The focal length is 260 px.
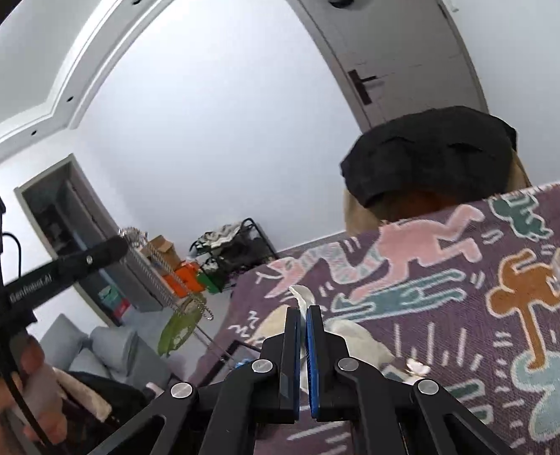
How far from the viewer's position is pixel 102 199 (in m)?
2.454

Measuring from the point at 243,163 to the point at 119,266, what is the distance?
1957 mm

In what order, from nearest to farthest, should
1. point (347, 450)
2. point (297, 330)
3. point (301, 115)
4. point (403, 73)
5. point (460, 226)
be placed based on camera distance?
point (297, 330) < point (347, 450) < point (460, 226) < point (403, 73) < point (301, 115)

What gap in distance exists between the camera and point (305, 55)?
1352mm

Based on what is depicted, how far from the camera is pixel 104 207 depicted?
7.676 ft

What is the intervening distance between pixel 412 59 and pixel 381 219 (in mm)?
1247

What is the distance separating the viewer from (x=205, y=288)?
2483 mm

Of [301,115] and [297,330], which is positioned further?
[301,115]

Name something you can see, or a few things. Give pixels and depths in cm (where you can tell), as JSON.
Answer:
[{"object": "white pouch", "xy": [301, 293]}, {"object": "chain", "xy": [158, 286]}, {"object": "purple patterned cloth", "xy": [440, 337], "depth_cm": 25.7}]

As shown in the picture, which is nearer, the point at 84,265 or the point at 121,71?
the point at 84,265

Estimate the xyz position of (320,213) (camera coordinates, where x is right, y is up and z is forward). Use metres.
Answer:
(0.297, 0.107, 1.902)

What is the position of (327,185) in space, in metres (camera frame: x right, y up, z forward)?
(0.331, 0.296, 1.775)

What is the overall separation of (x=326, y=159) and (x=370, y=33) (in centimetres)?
90.9

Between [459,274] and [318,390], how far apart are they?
0.360 metres

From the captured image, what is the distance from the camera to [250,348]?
0.367 meters

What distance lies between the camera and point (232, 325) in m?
0.508

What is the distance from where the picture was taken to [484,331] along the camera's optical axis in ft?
0.728

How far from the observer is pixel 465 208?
0.379 metres
